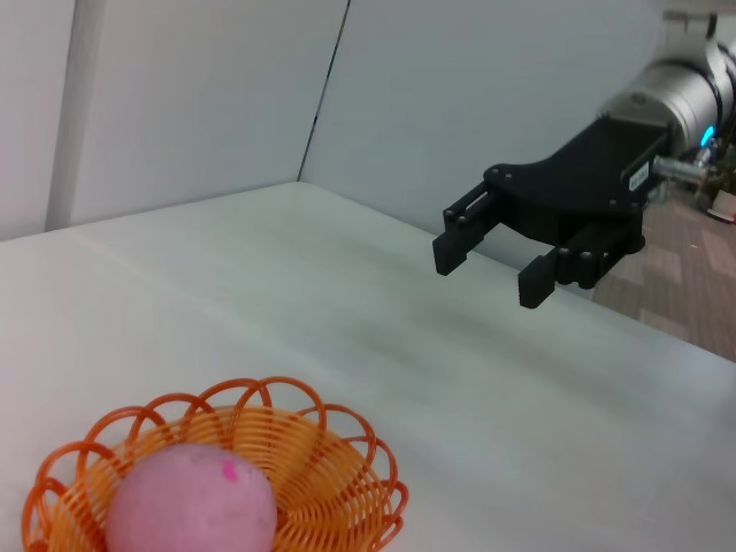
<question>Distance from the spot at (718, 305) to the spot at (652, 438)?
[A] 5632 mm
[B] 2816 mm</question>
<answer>[B] 2816 mm</answer>
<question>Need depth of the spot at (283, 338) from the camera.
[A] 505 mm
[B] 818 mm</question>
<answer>[A] 505 mm</answer>
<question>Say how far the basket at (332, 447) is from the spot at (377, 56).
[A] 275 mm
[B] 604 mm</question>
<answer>[B] 604 mm</answer>
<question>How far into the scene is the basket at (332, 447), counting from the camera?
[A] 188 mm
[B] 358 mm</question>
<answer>[B] 358 mm</answer>
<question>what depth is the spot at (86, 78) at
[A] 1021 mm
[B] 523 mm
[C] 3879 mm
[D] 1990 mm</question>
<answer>[B] 523 mm</answer>
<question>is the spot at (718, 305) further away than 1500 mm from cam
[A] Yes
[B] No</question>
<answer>[A] Yes</answer>
